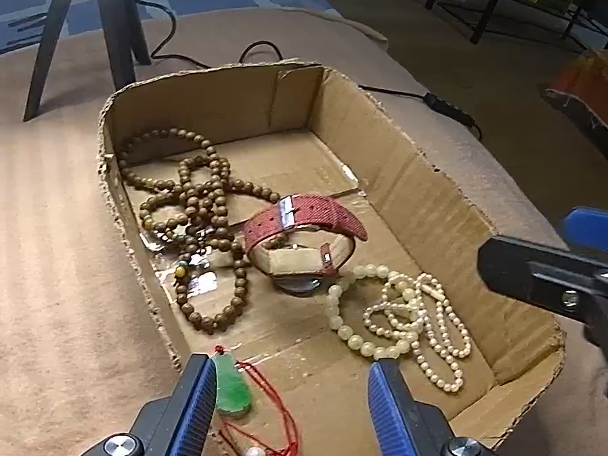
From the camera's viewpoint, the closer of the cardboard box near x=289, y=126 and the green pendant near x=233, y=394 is the green pendant.
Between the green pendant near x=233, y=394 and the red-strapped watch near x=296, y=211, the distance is 9.3 centimetres.
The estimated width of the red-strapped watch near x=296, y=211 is 6.4 centimetres.
